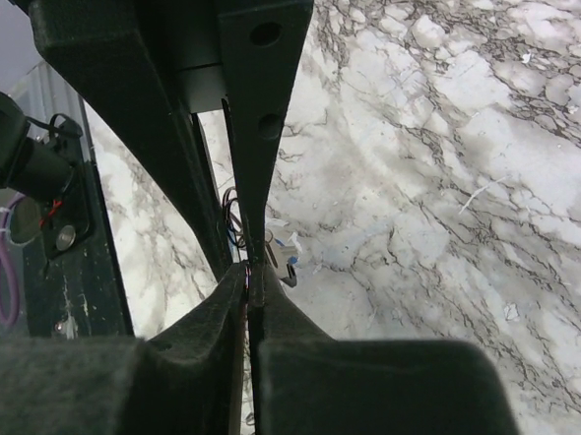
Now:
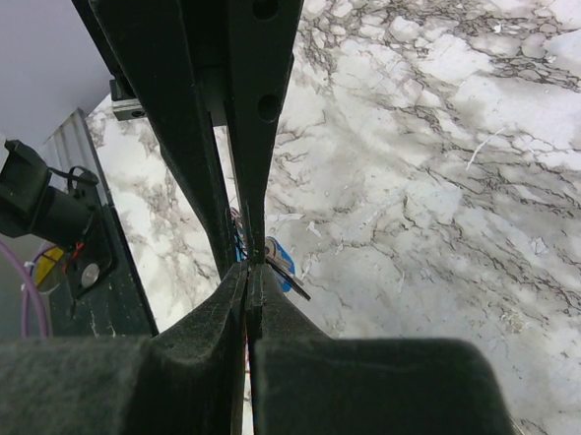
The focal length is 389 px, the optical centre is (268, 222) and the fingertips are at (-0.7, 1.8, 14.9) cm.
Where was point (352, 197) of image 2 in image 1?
[339, 215]
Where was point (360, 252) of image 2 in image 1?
[337, 277]
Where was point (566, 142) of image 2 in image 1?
[564, 208]
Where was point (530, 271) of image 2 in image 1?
[497, 336]
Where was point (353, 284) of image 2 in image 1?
[324, 309]
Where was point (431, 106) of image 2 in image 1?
[438, 133]
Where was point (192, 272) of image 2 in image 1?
[169, 257]
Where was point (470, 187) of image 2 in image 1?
[458, 234]
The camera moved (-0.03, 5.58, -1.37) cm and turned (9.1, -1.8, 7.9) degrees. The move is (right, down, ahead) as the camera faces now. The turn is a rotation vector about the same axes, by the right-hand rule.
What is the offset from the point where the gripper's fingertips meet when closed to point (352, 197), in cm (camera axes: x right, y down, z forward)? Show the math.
Same point in image 1: (339, 215)
Lens distortion: small
Corrected for the turn = (339, 215) rotated by (-9.1, 1.8, -7.9) degrees = (355, 266)
Parallax in y = 266 - 197 = 69 px
Pixels from centre = 266 - 222 = 44 px
Depth = (focal length × move down - pixels from centre × move ahead) / parallax = (389 × 5.58 - 44 × (-1.37)) / 69 = (2170.62 - (-60.28)) / 69 = 2230.9 / 69 = 32.3 cm
Right of the camera = (x - centre x) × depth / focal length = (352 - 268) × 32.3 / 389 = 7.0 cm
Down from the camera = (y - centre y) × depth / focal length = (197 - 222) × 32.3 / 389 = -2.1 cm
From the fingertips = (right, down, depth) - fingertips = (7.0, -2.1, 32.3) - (-0.7, 1.8, 14.9) = (7.7, -3.9, 17.4) cm
Between the fingers? no
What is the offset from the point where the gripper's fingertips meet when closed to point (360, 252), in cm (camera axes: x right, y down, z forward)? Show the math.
Same point in image 1: (337, 277)
Lens distortion: small
Corrected for the turn = (337, 277) rotated by (-9.1, 1.8, -7.9) degrees = (364, 331)
Parallax in y = 331 - 252 = 79 px
Pixels from centre = 331 - 222 = 109 px
Depth = (focal length × move down - pixels from centre × move ahead) / parallax = (389 × 5.58 - 109 × (-1.37)) / 79 = (2170.62 - (-149.33)) / 79 = 2319.95 / 79 = 29.4 cm
Right of the camera = (x - centre x) × depth / focal length = (360 - 268) × 29.4 / 389 = 7.0 cm
Down from the camera = (y - centre y) × depth / focal length = (252 - 222) × 29.4 / 389 = 2.3 cm
From the fingertips = (right, down, depth) - fingertips = (7.0, 2.3, 29.4) - (-0.7, 1.8, 14.9) = (7.7, 0.5, 14.5) cm
Between the fingers? no
